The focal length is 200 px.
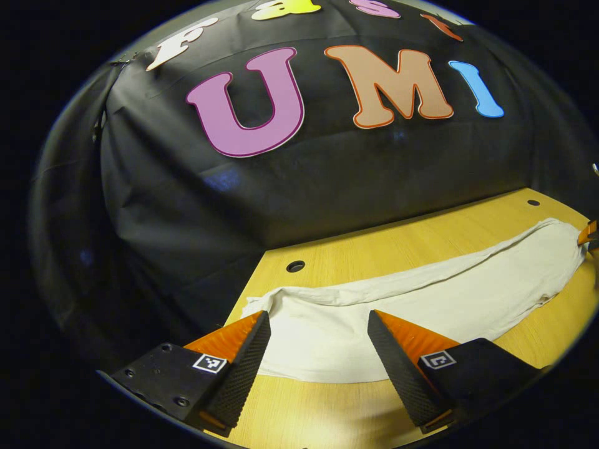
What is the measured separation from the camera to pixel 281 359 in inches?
9.24

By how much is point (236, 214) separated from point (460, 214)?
67.6 cm

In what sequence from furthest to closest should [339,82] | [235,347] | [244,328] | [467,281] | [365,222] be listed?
[365,222] → [339,82] → [467,281] → [244,328] → [235,347]

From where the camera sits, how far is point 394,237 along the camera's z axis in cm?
49.3

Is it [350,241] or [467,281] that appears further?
[350,241]

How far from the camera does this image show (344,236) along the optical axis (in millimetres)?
590

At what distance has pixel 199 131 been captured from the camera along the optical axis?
41.9 centimetres

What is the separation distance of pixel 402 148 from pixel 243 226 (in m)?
0.503

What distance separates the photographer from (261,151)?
1.476 feet

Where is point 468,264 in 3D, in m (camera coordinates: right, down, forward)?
(0.315, 0.086, 0.269)

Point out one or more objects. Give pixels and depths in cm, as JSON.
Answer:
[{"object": "trousers", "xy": [419, 305], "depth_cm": 24.8}]

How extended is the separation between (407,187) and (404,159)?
3.40 inches

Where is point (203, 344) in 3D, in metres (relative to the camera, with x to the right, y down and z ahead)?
(-0.057, 0.076, 0.084)

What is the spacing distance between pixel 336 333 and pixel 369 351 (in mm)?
64

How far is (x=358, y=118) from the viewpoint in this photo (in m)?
0.393

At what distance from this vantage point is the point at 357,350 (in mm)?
214

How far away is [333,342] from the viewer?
24.3cm
